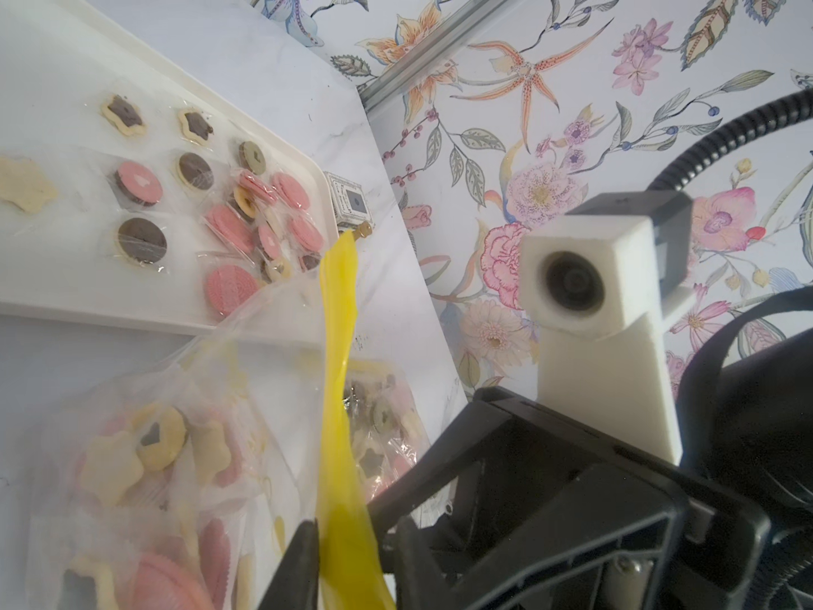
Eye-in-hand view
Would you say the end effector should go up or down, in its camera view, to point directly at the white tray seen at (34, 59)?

Up.

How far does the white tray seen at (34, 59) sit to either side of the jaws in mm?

Left 212 mm.

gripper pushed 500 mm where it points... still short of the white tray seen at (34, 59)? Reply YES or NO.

NO.

